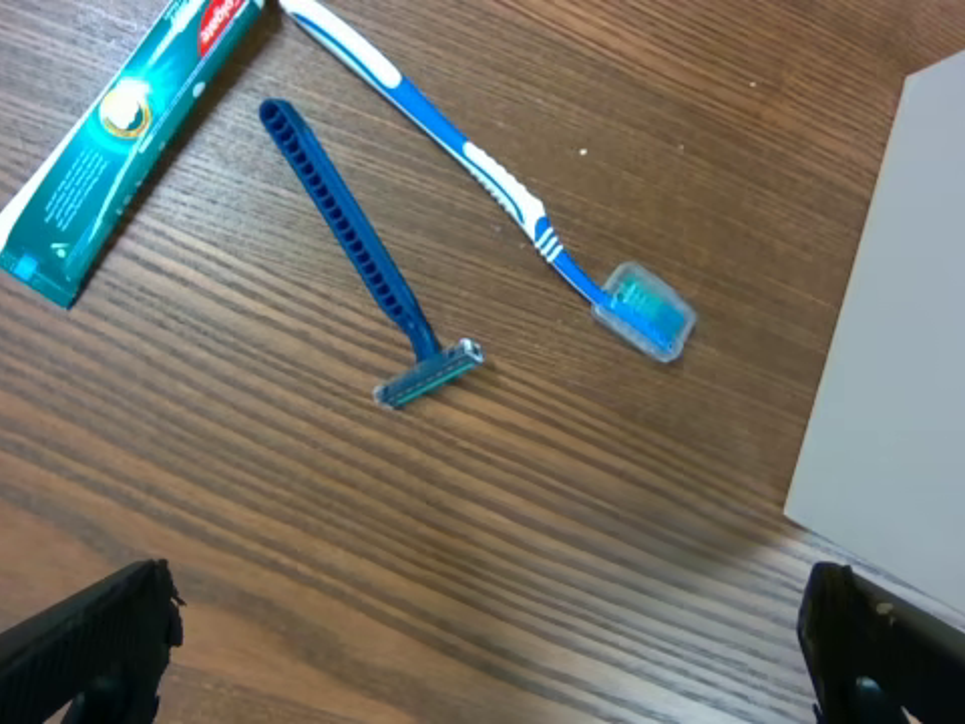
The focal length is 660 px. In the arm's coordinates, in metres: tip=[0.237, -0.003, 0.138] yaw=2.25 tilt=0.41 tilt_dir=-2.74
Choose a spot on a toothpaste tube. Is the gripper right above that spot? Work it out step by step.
Toothpaste tube: at (45, 234)
Where the gripper would land: (441, 427)
Offset right in the image ≈ -0.132 m
Offset up in the image ≈ 0.068 m
Image right, in the arm's axes = (cos(yaw), sin(yaw)) = (cos(2.25), sin(2.25)) = (-0.628, 0.778)
Image up, in the arm's axes = (-sin(yaw), cos(yaw)) = (-0.778, -0.628)
Move = offset right × image right + offset up × image up = -0.132 × (-0.628, 0.778) + 0.068 × (-0.778, -0.628) = (0.030, -0.145) m
Target = tip + move = (0.237, -0.003) + (0.030, -0.145) = (0.267, -0.148) m
Distance to move = √(0.030² + (-0.145)²) = 0.148 m
Lined up (within 0.02 m)? 0.148 ≥ 0.02, so no
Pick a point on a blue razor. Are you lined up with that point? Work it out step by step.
Blue razor: at (443, 365)
Where the gripper would land: (441, 427)
Offset right in the image ≈ 0.000 m
Offset up in the image ≈ 0.024 m
Image right, in the arm's axes = (cos(yaw), sin(yaw)) = (cos(2.25), sin(2.25)) = (-0.628, 0.778)
Image up, in the arm's axes = (-sin(yaw), cos(yaw)) = (-0.778, -0.628)
Move = offset right × image right + offset up × image up = 0.000 × (-0.628, 0.778) + 0.024 × (-0.778, -0.628) = (-0.019, -0.015) m
Target = tip + move = (0.237, -0.003) + (-0.019, -0.015) = (0.218, -0.018) m
Distance to move = √((-0.019)² + (-0.015)²) = 0.024 m
Lined up (within 0.02 m)? 0.024 ≥ 0.02, so no
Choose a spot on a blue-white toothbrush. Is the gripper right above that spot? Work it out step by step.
Blue-white toothbrush: at (640, 308)
Where the gripper would land: (441, 427)
Offset right in the image ≈ 0.073 m
Offset up in the image ≈ 0.045 m
Image right, in the arm's axes = (cos(yaw), sin(yaw)) = (cos(2.25), sin(2.25)) = (-0.628, 0.778)
Image up, in the arm's axes = (-sin(yaw), cos(yaw)) = (-0.778, -0.628)
Move = offset right × image right + offset up × image up = 0.073 × (-0.628, 0.778) + 0.045 × (-0.778, -0.628) = (-0.081, 0.029) m
Target = tip + move = (0.237, -0.003) + (-0.081, 0.029) = (0.156, 0.026) m
Distance to move = √((-0.081)² + 0.029²) = 0.086 m
Lined up (within 0.02 m)? 0.086 ≥ 0.02, so no
